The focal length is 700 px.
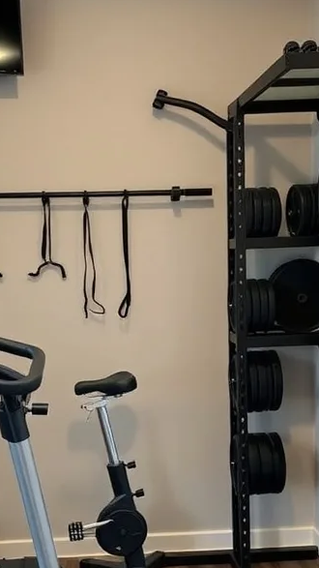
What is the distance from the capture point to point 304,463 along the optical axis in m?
3.38

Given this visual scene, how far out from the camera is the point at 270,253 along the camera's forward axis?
10.8ft

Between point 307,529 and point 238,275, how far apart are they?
1385 mm

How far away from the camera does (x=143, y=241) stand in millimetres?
3270

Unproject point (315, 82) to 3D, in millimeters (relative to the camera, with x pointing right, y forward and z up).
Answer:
(601, 2798, 770)

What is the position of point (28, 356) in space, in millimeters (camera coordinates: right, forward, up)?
(-391, 2076, -217)

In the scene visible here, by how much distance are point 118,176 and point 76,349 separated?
818mm

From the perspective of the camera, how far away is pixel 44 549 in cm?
201

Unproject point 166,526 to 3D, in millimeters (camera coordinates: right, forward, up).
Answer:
(36, 3343, -1184)

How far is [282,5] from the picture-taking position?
332 cm

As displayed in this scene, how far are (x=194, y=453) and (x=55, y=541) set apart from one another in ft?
2.59

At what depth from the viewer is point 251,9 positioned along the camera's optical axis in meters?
3.30

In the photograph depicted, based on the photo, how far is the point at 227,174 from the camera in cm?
318

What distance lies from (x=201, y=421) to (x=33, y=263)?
109cm

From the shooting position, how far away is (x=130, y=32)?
3253mm

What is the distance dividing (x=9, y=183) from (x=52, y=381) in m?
0.93

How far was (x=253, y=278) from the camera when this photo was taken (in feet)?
10.8

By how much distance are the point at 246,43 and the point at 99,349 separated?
5.08 ft
